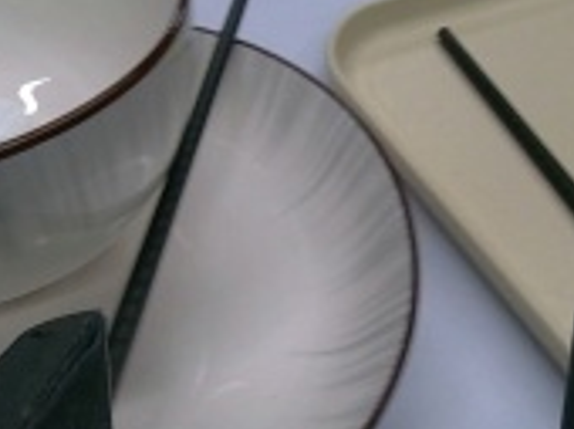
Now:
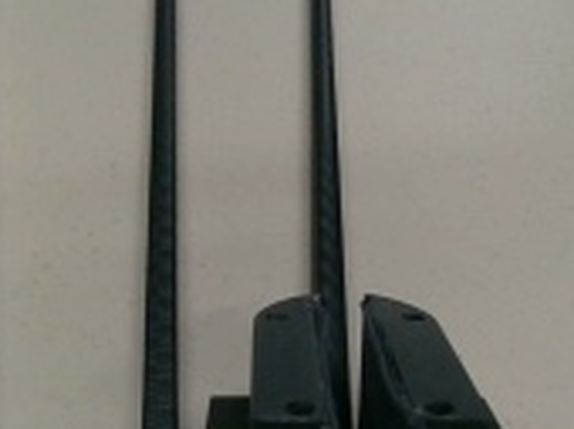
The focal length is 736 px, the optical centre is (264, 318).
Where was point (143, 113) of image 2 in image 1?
[539, 183]
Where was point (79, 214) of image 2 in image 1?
[553, 258]
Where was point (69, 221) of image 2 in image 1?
[550, 264]
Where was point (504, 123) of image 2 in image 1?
out of view
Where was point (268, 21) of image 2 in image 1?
[567, 103]
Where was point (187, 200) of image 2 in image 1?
out of view
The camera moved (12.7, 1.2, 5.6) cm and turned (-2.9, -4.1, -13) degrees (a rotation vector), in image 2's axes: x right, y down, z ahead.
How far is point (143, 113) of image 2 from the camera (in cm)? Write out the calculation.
Same point in image 1: (539, 183)
Lens distortion: small
Corrected for the turn = (539, 183) rotated by (2.9, 4.1, 13) degrees = (632, 214)
Disparity in x = 632 - 143 = 489 px
Pixels from centre = 632 - 264 = 368 px
Depth = (focal length * move right - pixels from centre * move ahead) / disparity = (736 * 12.7 - 368 * 5.6) / 489 = (9347.2 - 2060.8) / 489 = 7286.4 / 489 = 14.9 cm
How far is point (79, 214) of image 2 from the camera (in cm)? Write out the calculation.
Same point in image 1: (553, 258)
Lens distortion: small
Corrected for the turn = (553, 258) rotated by (2.9, 4.1, 13) degrees = (627, 293)
Disparity in x = 627 - 79 = 548 px
Pixels from centre = 627 - 264 = 363 px
Depth = (focal length * move right - pixels from centre * move ahead) / disparity = (736 * 12.7 - 363 * 5.6) / 548 = (9347.2 - 2032.8) / 548 = 7314.4 / 548 = 13.3 cm
